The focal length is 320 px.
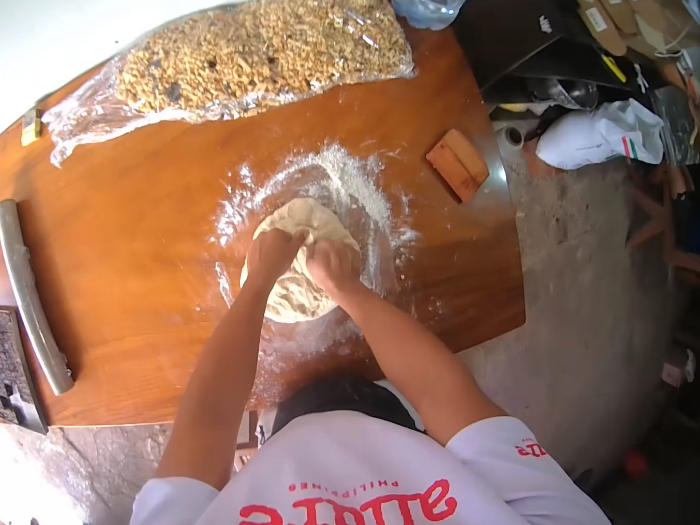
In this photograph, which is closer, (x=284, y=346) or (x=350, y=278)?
(x=350, y=278)

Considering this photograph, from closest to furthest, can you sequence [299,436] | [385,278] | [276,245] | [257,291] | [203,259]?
1. [299,436]
2. [257,291]
3. [276,245]
4. [203,259]
5. [385,278]

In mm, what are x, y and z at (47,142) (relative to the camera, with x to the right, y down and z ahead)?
(-723, -313, 470)

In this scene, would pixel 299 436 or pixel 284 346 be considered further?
pixel 284 346

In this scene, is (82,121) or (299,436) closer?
(299,436)

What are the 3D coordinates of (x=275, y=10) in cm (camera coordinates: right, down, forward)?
(-12.6, -52.2, 49.2)

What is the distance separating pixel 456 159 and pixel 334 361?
50.0cm

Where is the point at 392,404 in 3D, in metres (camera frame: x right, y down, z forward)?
(0.076, 0.232, 0.489)

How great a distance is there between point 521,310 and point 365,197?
0.489m

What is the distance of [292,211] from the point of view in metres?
0.577

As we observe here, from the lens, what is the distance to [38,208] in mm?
494

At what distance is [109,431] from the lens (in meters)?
1.313

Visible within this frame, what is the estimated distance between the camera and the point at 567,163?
149.4cm

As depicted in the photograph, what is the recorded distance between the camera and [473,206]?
672mm

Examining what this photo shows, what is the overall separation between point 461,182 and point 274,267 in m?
0.432

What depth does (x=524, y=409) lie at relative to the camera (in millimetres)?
1694

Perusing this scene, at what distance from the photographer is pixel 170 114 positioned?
0.519 metres

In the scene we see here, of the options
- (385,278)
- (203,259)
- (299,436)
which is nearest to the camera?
(299,436)

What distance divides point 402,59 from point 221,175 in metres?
0.454

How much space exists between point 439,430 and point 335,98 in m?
0.603

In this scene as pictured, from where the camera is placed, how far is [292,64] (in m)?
0.533

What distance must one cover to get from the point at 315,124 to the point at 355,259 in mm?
283

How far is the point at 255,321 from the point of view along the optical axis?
43.0cm
